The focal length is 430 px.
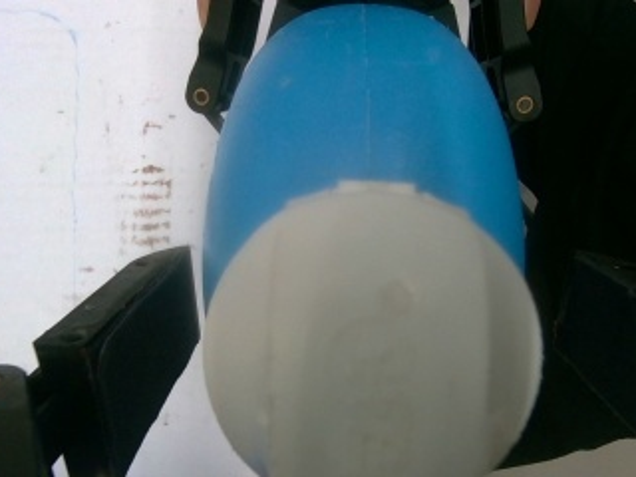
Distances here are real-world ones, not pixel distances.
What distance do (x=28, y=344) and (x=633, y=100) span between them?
0.56 metres

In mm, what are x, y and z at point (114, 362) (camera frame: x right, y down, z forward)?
(-36, 22, 77)

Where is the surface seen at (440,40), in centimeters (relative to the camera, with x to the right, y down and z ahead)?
(1.9, -3.0, 6.6)

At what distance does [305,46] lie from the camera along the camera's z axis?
64mm

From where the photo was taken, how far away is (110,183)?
34.5 cm

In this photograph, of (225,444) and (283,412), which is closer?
(283,412)

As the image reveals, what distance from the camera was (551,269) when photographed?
428 millimetres

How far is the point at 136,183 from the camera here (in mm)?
344

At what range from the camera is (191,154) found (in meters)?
0.34

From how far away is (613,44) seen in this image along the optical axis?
15.43 inches

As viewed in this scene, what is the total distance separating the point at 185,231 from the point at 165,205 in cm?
2.6

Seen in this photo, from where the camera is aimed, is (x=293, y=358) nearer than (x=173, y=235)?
Yes

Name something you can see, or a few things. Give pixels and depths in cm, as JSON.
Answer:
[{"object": "white cap", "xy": [372, 336], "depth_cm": 4.1}]

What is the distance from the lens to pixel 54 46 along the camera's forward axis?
1.118 ft

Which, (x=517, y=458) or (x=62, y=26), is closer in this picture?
(x=62, y=26)

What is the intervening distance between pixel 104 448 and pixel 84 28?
360 millimetres

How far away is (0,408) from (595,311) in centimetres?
10.9

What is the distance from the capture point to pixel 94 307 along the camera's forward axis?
0.08m
